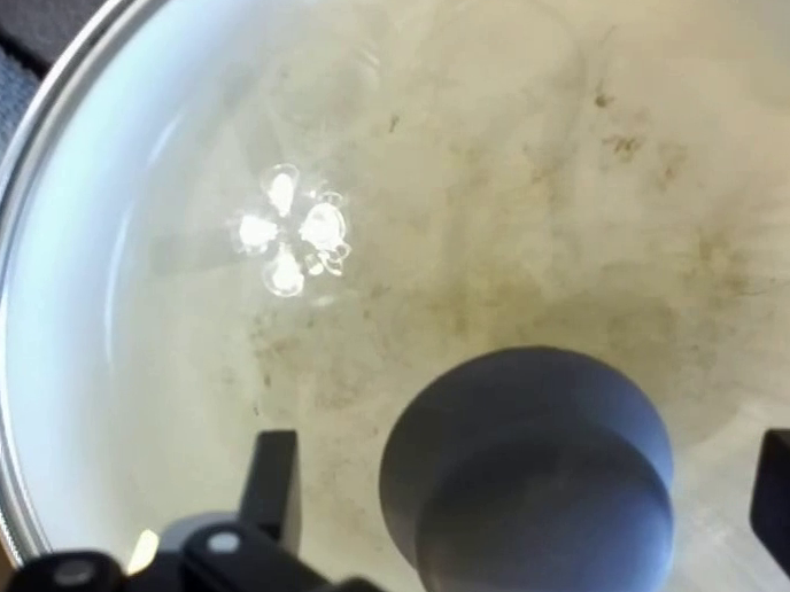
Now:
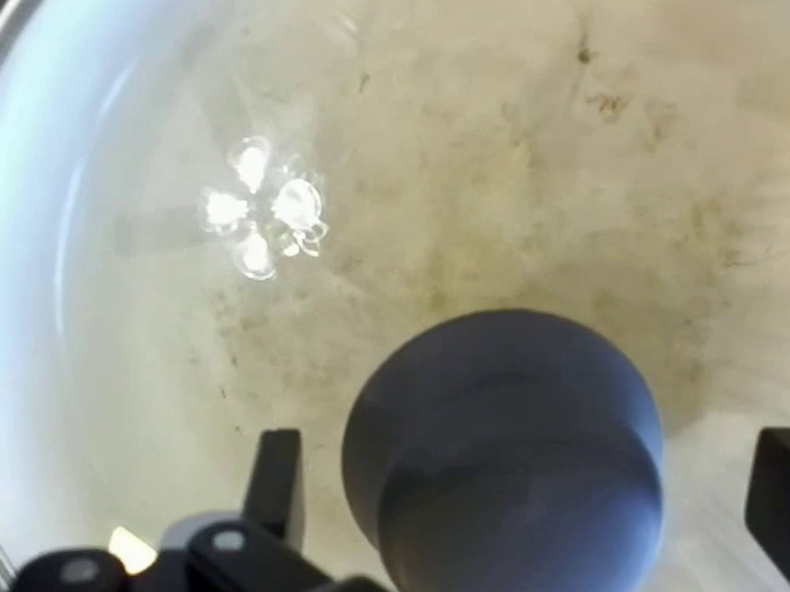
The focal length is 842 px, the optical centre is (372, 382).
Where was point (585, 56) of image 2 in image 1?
[601, 101]
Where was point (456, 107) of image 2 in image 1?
[480, 146]
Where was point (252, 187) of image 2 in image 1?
[281, 211]
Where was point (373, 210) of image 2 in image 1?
[401, 241]
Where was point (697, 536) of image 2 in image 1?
[705, 549]
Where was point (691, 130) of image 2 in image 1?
[701, 169]
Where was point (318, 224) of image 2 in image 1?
[342, 245]
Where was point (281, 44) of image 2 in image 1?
[318, 87]
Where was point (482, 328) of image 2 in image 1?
[511, 362]
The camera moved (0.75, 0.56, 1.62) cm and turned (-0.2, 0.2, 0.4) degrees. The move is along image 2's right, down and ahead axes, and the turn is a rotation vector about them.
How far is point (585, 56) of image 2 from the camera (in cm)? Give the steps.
In image 1: (601, 101)
Lens distortion: small
Corrected for the turn = (601, 101) rotated by (0.2, -0.2, -0.4) degrees = (596, 96)
Parallax in y = 96 − 56 = 40 px
Pixels from centre = 96 − 382 = -286 px
Depth = (focal length × move down − pixels from centre × move ahead) ÷ parallax = (842 × 0.56 − (-286) × 1.62) ÷ 40 = (471.52 − (-463.32)) ÷ 40 = 934.84 ÷ 40 = 23.4 cm
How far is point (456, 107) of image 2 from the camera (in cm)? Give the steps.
In image 1: (480, 146)
Lens distortion: small
Corrected for the turn = (480, 146) rotated by (0.2, -0.2, -0.4) degrees = (475, 142)
Parallax in y = 142 − 107 = 35 px
Pixels from centre = 142 − 382 = -240 px
Depth = (focal length × move down − pixels from centre × move ahead) ÷ parallax = (842 × 0.56 − (-240) × 1.62) ÷ 35 = (471.52 − (-388.8)) ÷ 35 = 860.32 ÷ 35 = 24.6 cm
